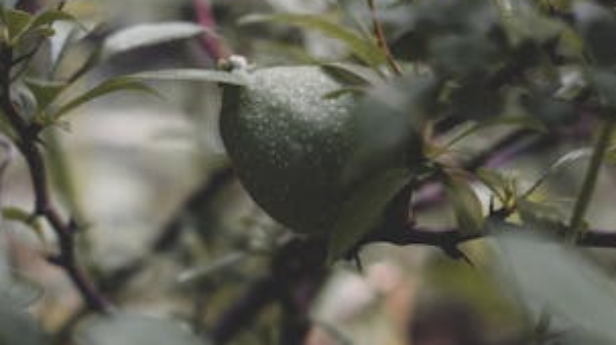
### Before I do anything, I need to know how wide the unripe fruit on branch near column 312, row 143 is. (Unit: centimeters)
That'd be about 4.3 centimeters.

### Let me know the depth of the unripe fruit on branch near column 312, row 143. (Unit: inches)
I'd estimate 16.4 inches.

